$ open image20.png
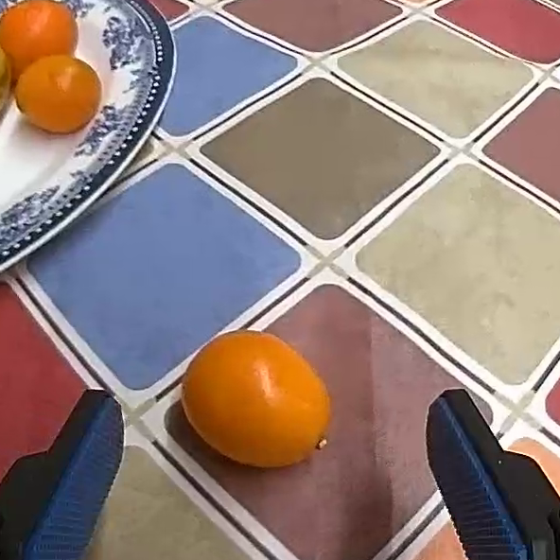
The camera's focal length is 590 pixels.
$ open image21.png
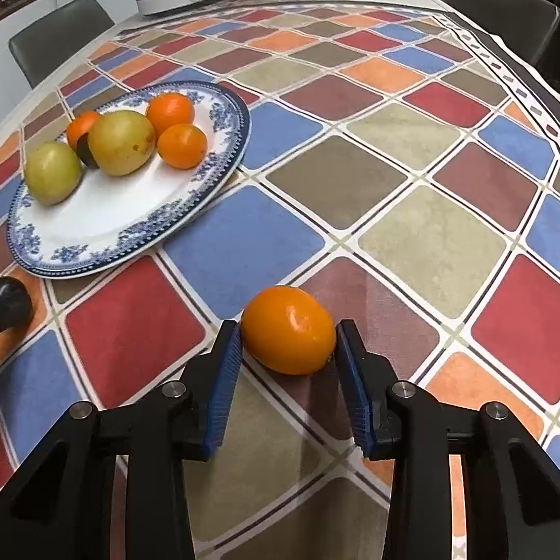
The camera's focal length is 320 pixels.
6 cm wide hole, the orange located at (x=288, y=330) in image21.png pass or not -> yes
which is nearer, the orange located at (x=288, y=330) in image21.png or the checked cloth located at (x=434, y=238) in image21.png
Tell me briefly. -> Pretty sure it's the orange.
